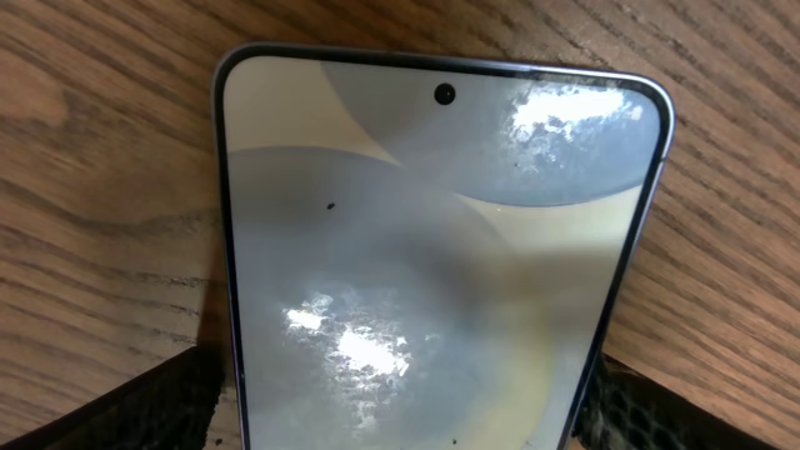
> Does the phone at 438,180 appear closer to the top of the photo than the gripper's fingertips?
Yes
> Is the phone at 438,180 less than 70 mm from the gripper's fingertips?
Yes
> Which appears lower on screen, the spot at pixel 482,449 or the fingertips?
The spot at pixel 482,449
